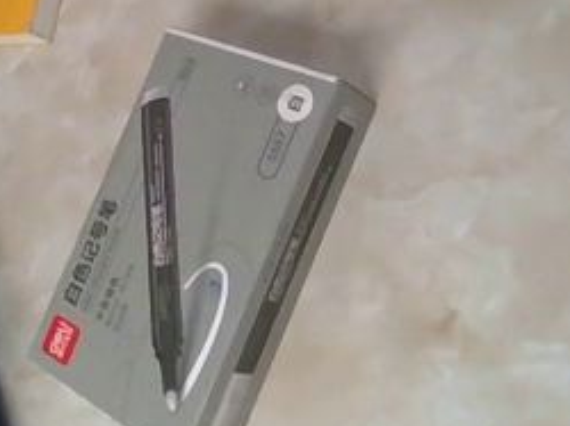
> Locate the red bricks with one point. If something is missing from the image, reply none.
none
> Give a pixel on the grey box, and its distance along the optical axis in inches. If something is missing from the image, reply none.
(213, 240), 13 inches
